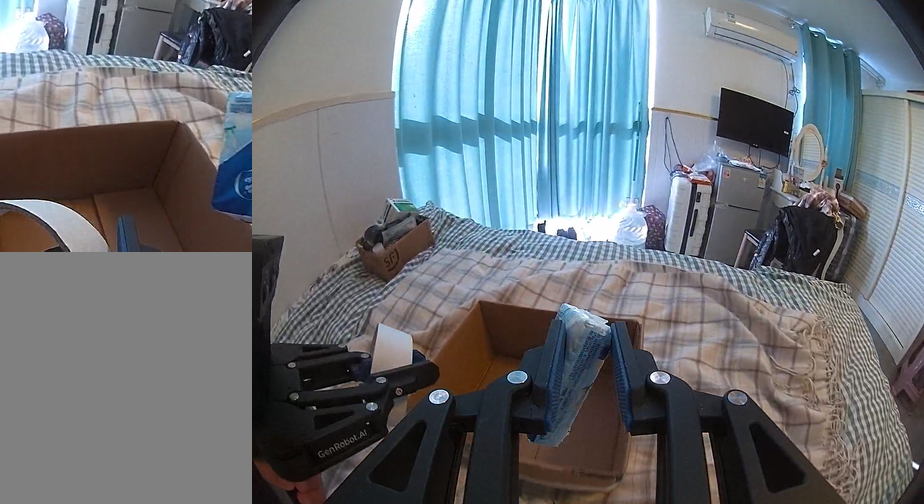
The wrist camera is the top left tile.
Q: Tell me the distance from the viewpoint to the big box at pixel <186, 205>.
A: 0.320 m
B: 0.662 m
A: A
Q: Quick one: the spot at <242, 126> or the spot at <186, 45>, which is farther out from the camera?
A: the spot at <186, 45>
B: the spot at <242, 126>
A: A
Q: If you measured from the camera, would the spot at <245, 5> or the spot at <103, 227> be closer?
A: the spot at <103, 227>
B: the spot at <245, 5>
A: A
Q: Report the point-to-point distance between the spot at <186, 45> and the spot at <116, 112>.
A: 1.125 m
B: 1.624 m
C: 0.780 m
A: A
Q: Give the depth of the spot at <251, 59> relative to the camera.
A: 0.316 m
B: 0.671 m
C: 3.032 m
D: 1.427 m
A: D
